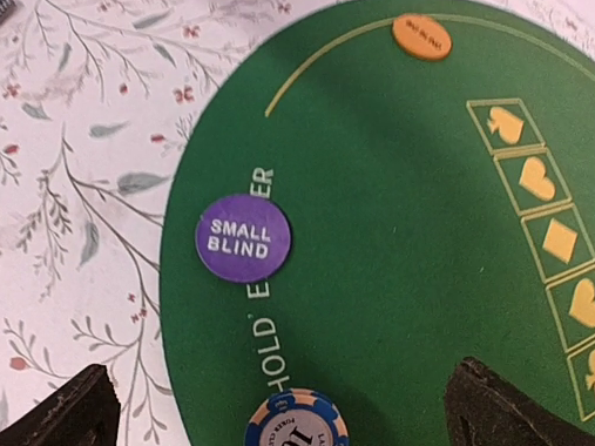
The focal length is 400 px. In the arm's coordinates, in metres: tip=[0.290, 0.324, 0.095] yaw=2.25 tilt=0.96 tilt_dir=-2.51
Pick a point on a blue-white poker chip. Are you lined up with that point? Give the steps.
Blue-white poker chip: pixel (296, 430)
Spot straight below the gripper: (268, 391)
Gap right in the picture ≈ 0.009 m
Gap up in the picture ≈ -0.016 m
Picture right, in the arm's axes = (cos(yaw), sin(yaw)) = (cos(2.25), sin(2.25)) = (-0.628, 0.778)
Picture up, in the arm's axes = (-sin(yaw), cos(yaw)) = (-0.778, -0.628)
Move = gap right × picture right + gap up × picture up = 0.009 × (-0.628, 0.778) + (-0.016) × (-0.778, -0.628) = (0.007, 0.017) m
New position = tip + move = (0.290, 0.324) + (0.007, 0.017) = (0.297, 0.341) m
Distance to move = √(0.007² + 0.017²) = 0.018 m
Lined up (within 0.02 m)? 0.018 < 0.02, so yes
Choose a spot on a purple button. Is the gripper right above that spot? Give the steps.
Purple button: pixel (242, 230)
Spot straight below the gripper: (268, 391)
Gap right in the picture ≈ -0.013 m
Gap up in the picture ≈ 0.078 m
Picture right, in the arm's axes = (cos(yaw), sin(yaw)) = (cos(2.25), sin(2.25)) = (-0.628, 0.778)
Picture up, in the arm's axes = (-sin(yaw), cos(yaw)) = (-0.778, -0.628)
Move = gap right × picture right + gap up × picture up = -0.013 × (-0.628, 0.778) + 0.078 × (-0.778, -0.628) = (-0.053, -0.059) m
New position = tip + move = (0.290, 0.324) + (-0.053, -0.059) = (0.237, 0.265) m
Distance to move = √((-0.053)² + (-0.059)²) = 0.079 m
Lined up (within 0.02 m)? 0.079 ≥ 0.02, so no
